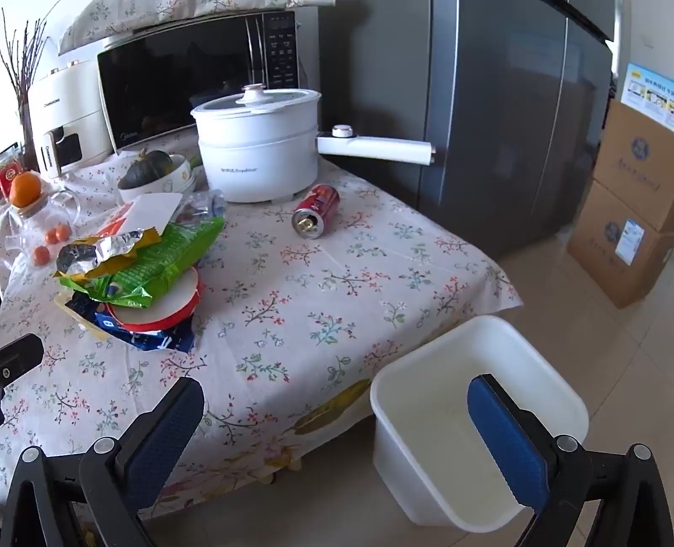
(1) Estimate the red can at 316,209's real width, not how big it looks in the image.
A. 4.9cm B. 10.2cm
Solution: A.
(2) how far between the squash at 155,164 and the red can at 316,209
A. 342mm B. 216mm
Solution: A.
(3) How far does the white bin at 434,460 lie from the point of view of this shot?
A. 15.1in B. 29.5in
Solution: A.
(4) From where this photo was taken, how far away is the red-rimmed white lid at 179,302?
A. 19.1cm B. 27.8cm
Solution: B.
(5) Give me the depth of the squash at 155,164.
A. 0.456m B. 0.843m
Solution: A.
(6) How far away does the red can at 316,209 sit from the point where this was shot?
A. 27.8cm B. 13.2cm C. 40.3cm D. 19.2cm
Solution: C.
